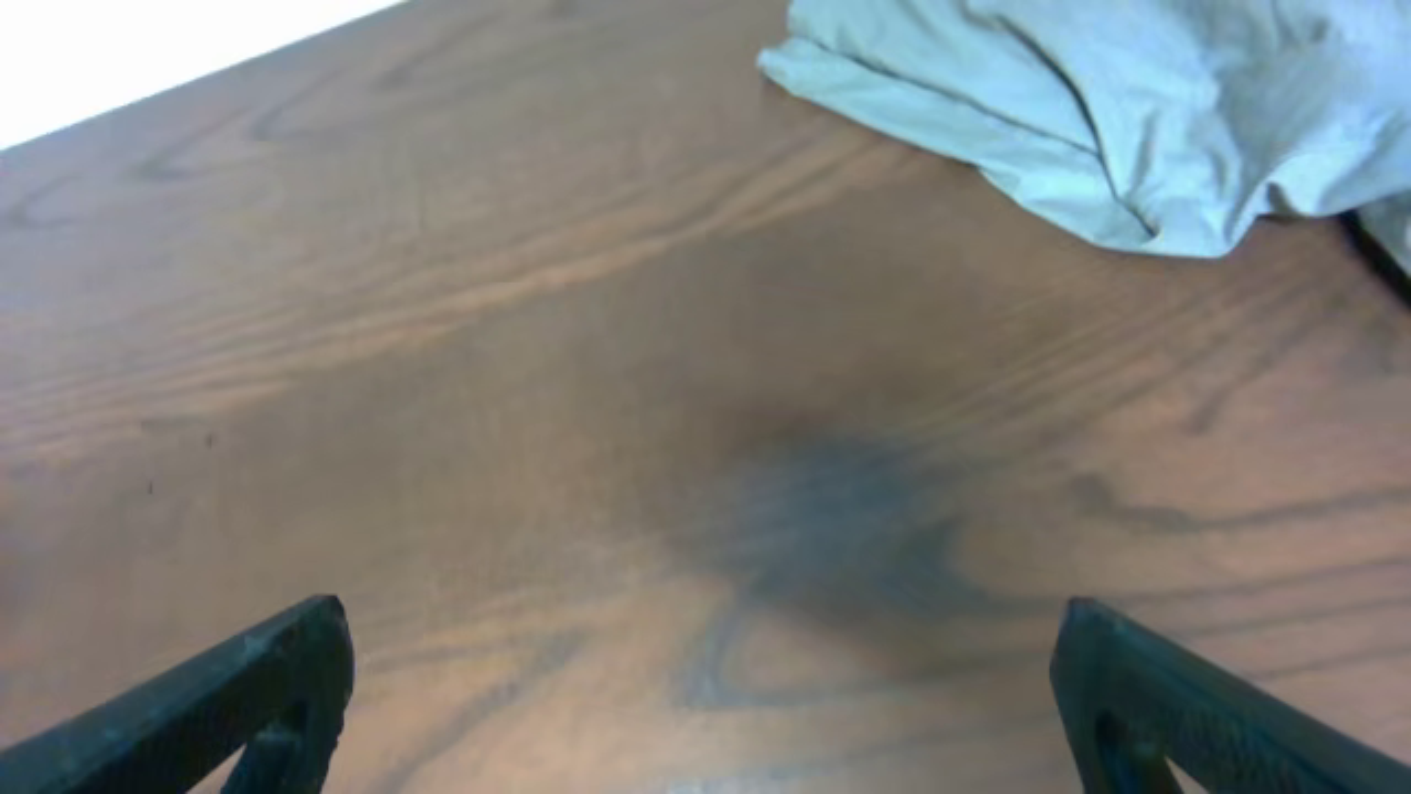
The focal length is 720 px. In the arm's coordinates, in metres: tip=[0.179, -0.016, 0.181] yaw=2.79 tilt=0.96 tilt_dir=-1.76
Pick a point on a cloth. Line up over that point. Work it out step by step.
Cloth: pixel (1169, 120)
Going straight down, the gripper lands at: (816, 747)
Error right in the image ≈ 0.192 m
Error up in the image ≈ 0.272 m
Image right, in the arm's axes = (cos(yaw), sin(yaw)) = (cos(2.79), sin(2.79)) = (-0.939, 0.344)
Image up, in the arm's axes = (-sin(yaw), cos(yaw)) = (-0.344, -0.939)
Move = error right · image right + error up · image up = 0.192 · (-0.939, 0.344) + 0.272 · (-0.344, -0.939) = (-0.274, -0.189) m
Target = tip + move = (0.179, -0.016) + (-0.274, -0.189) = (-0.095, -0.205) m
Length of the move = √((-0.274)² + (-0.189)²) = 0.333 m
Lined up before the move (within 0.02 m)? 0.333 ≥ 0.02, so no
